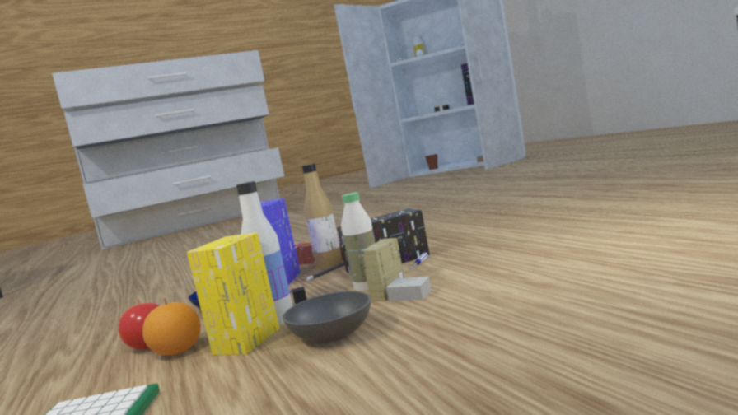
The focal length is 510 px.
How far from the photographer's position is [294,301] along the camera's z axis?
0.91 meters

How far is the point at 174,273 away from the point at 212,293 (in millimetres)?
771

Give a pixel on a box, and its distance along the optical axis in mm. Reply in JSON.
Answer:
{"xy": [234, 293], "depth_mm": 713}

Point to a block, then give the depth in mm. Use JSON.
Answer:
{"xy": [408, 289], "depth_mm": 811}

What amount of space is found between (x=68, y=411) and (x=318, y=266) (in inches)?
23.24

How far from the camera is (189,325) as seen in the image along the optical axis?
2.497ft

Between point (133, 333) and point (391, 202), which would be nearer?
point (133, 333)

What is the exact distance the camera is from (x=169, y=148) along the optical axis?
2.42 metres

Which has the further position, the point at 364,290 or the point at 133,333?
the point at 364,290

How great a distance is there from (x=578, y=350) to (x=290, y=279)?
2.130 feet

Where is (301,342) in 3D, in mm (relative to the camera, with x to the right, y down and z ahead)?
(-95, 191, 728)

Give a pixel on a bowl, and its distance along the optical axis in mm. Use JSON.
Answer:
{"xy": [326, 312], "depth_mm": 782}

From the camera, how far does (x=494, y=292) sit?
0.77 metres

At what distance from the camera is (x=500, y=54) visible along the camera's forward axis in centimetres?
254.4

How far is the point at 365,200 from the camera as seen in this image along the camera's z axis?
7.294ft

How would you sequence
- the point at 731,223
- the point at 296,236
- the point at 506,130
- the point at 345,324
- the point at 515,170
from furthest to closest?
the point at 506,130 → the point at 515,170 → the point at 296,236 → the point at 731,223 → the point at 345,324

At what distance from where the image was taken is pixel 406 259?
3.447ft

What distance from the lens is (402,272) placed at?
887 millimetres

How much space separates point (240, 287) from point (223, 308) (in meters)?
0.04

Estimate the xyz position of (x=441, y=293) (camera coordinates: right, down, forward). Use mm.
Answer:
(115, 137, 818)
